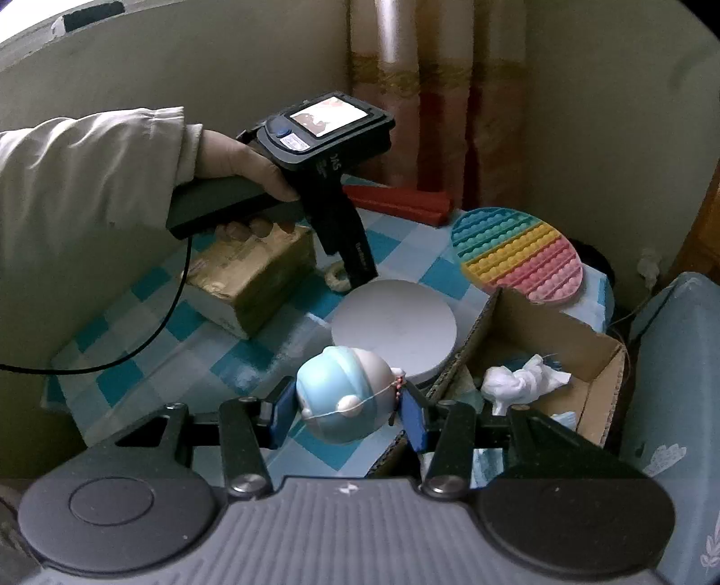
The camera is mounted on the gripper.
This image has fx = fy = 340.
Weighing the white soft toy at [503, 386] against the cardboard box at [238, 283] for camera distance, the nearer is the white soft toy.
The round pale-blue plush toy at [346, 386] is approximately 43 millimeters in width.
